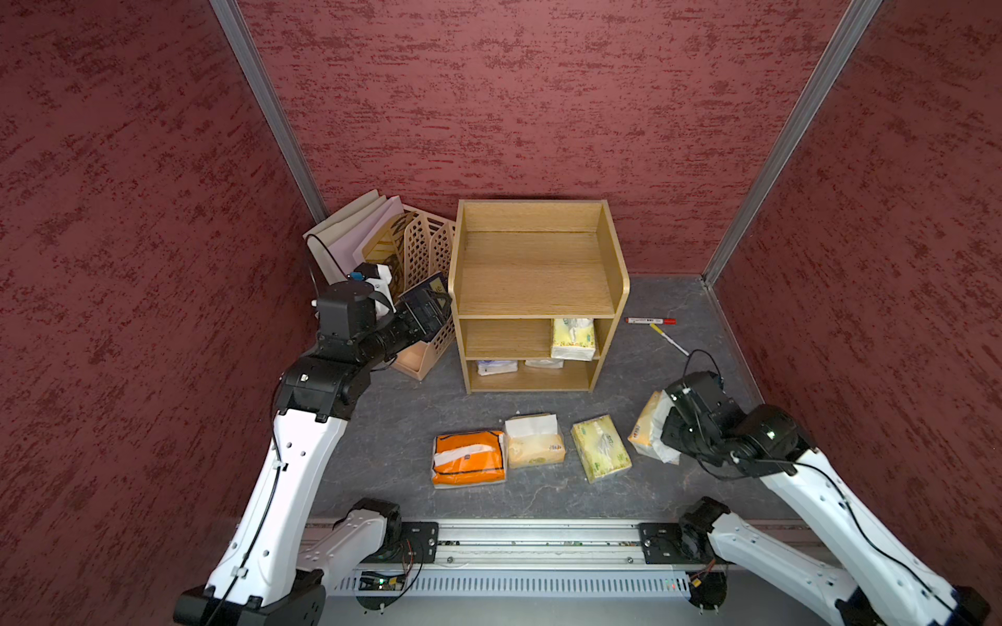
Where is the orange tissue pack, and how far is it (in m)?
(473, 457), 0.797 m
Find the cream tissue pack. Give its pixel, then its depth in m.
(535, 440), 0.838 m
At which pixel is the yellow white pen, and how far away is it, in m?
(655, 327), 1.100 m
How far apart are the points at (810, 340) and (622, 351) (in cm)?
42.1
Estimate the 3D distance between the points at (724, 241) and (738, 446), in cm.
85.9
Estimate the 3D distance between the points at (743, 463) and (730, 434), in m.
0.036
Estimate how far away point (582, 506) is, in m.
0.806
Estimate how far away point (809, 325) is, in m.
0.866
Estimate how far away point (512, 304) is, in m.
0.735
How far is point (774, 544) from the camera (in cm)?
57.2
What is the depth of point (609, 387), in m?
0.986
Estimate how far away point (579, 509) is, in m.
0.800
